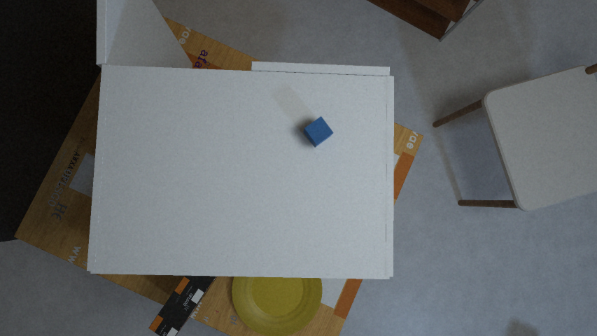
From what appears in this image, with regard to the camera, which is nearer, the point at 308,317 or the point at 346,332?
the point at 308,317

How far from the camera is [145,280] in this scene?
3.452 ft

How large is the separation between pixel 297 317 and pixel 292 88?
0.735 m

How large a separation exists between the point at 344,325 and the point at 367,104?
4.571ft

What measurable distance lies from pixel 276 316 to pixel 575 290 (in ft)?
4.964

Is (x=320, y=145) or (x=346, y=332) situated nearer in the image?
(x=320, y=145)

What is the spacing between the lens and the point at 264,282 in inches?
41.94

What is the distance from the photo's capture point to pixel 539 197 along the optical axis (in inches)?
51.65

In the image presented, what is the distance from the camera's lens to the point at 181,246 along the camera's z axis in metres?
0.519

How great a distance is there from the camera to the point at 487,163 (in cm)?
178.7

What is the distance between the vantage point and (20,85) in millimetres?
829

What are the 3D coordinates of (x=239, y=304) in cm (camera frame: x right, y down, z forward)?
(-16.4, 37.6, 104.6)

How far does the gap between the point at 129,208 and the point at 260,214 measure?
17.8 cm

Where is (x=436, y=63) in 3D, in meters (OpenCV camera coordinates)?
(0.656, -0.498, 1.812)

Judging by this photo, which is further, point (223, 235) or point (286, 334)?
point (286, 334)

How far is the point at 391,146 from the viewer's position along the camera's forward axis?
545 mm

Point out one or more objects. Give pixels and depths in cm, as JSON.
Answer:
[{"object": "cube", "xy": [318, 131], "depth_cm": 51.3}, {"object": "box", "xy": [181, 305], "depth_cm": 83.0}, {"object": "plate", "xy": [276, 303], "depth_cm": 106.2}]

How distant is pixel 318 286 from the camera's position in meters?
1.061
